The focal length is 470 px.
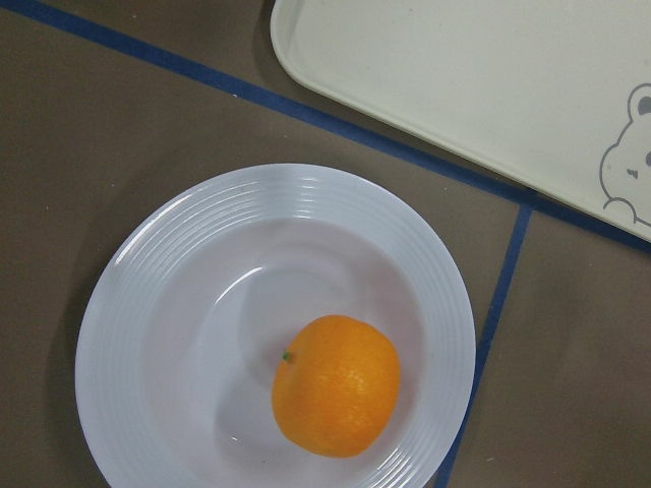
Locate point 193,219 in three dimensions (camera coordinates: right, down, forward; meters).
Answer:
(-0.070, -0.014, 0.250)

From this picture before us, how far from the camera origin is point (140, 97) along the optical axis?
10.55 inches

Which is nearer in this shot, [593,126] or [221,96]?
[221,96]

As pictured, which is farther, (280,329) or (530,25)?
(530,25)

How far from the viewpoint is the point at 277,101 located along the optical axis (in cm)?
28.5

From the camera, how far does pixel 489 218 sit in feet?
1.057

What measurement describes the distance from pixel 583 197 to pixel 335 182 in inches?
7.51

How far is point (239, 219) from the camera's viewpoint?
258 mm

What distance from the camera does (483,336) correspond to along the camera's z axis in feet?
1.074

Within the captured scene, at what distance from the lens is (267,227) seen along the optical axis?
26.3 centimetres

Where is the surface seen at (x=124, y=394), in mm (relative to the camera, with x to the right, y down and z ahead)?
(-108, 80, 253)

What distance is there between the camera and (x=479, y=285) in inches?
12.74

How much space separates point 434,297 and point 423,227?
0.045m

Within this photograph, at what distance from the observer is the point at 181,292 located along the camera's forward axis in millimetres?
260

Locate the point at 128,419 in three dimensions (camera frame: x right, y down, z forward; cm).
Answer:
(-10.6, 9.3, 25.3)

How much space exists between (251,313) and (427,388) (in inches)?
4.84

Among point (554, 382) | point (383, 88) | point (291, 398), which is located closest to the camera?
point (291, 398)

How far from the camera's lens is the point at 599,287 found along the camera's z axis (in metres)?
0.347

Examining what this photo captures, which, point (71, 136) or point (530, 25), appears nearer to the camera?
point (71, 136)

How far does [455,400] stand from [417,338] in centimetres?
4.7

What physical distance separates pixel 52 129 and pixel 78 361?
0.127 m

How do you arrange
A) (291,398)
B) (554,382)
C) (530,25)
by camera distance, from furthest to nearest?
1. (554,382)
2. (530,25)
3. (291,398)

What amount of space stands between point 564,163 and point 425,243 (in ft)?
0.437
